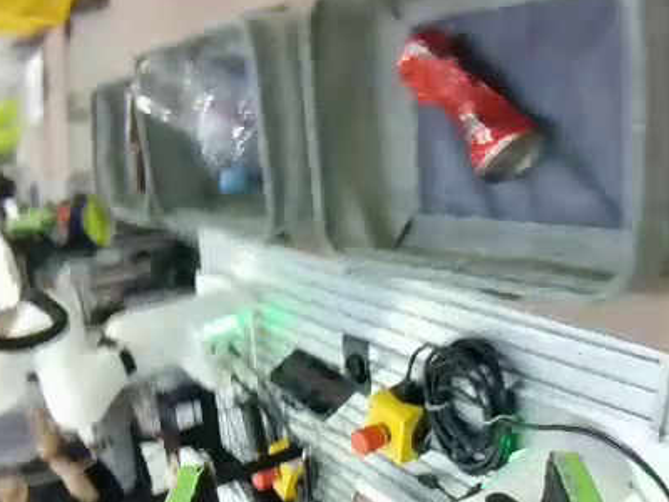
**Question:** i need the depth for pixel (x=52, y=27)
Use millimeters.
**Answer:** 2325

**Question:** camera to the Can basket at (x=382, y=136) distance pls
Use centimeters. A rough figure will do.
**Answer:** 53

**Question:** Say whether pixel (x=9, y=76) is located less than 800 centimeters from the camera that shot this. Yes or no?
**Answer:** yes

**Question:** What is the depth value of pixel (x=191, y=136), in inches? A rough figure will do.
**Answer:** 32

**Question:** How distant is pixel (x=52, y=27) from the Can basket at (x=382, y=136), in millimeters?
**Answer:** 2364

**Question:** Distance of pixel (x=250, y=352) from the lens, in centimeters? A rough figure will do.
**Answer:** 112

